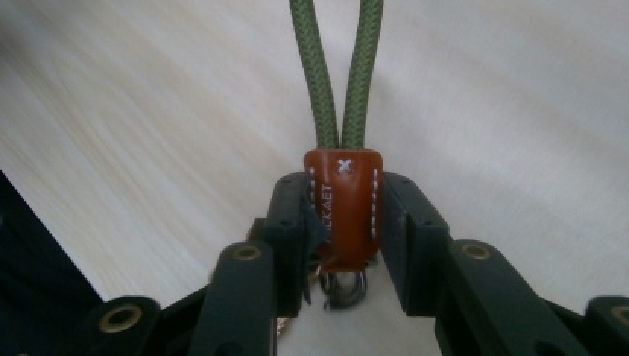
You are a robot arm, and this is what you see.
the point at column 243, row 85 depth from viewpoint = 17.0 centimetres
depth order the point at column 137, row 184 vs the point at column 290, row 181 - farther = the point at column 137, row 184
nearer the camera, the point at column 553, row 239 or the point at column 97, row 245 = the point at column 553, row 239
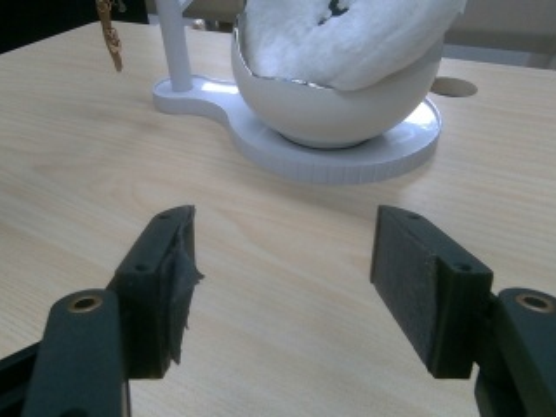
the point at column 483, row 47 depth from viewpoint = 141.5 centimetres
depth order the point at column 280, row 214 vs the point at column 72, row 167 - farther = the point at column 72, row 167
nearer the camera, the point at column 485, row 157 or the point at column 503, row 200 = the point at column 503, row 200
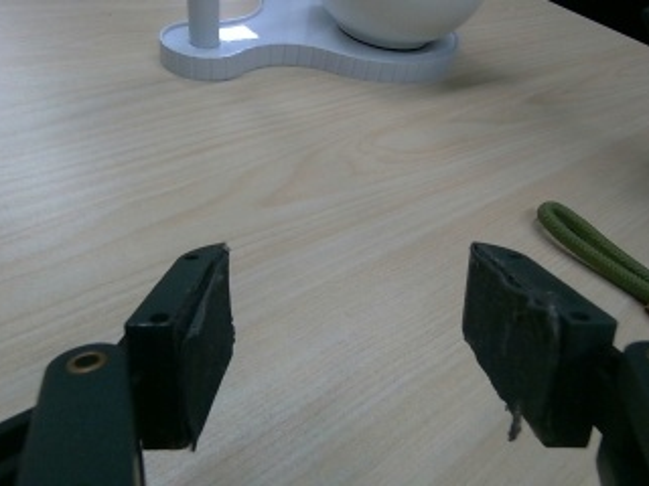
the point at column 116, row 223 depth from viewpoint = 18.5 centimetres
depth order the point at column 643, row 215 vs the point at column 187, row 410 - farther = the point at column 643, row 215
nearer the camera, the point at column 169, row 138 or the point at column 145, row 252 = the point at column 145, row 252
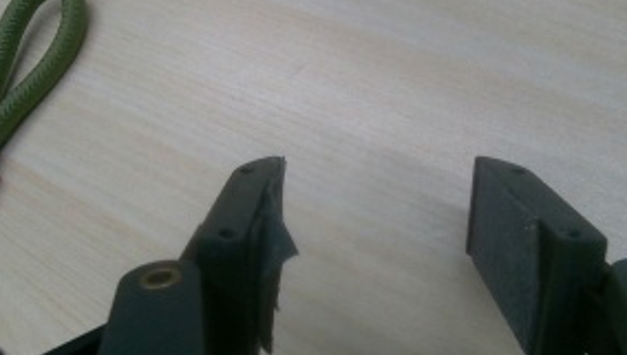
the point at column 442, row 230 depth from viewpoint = 12.5 centimetres
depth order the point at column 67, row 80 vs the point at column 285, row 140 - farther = the point at column 67, row 80
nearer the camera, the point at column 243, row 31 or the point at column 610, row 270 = the point at column 610, row 270
